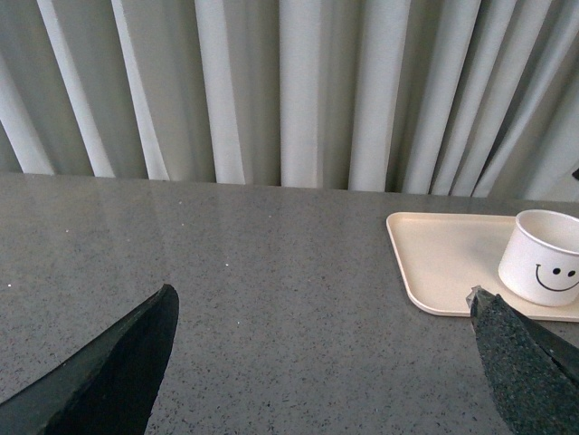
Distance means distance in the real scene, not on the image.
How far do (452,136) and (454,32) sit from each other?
0.537 ft

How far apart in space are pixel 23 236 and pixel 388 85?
24.28 inches

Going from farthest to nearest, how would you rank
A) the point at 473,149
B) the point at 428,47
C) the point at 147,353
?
1. the point at 473,149
2. the point at 428,47
3. the point at 147,353

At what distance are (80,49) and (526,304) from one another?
0.749 metres

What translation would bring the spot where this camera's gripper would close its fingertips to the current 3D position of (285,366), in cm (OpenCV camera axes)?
(-1.2, 12.0, 25.3)

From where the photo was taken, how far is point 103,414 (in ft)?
0.221

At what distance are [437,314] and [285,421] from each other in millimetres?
215

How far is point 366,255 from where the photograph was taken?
515 millimetres

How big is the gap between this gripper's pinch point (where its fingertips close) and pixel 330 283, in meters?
0.367

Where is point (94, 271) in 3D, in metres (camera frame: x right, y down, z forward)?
(-0.258, 0.064, 0.477)

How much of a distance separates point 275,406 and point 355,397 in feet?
0.242

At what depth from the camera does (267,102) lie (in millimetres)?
653

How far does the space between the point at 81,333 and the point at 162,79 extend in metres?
0.428

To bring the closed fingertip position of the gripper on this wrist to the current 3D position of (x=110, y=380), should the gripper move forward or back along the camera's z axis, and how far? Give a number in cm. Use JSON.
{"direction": "back", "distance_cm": 3.3}

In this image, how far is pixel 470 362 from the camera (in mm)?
361

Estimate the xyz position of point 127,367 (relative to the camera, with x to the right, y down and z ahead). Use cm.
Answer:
(-3.3, 3.0, 7.4)

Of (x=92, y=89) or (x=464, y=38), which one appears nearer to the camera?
(x=464, y=38)

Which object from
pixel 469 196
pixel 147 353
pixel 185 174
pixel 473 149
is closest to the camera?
pixel 147 353

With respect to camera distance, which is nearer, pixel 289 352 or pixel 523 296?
pixel 289 352

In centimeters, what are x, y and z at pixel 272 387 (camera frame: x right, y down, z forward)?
(-1.5, 15.3, 33.5)

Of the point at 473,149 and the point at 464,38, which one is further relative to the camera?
the point at 473,149

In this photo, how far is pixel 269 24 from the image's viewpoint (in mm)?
580

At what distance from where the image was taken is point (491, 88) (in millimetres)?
560

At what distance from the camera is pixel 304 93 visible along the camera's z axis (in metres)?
0.597

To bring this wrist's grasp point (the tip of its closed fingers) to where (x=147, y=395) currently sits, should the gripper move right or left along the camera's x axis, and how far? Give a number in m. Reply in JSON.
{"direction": "left", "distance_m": 0.042}

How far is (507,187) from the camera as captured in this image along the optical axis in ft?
2.257

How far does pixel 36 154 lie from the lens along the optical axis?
0.711 metres
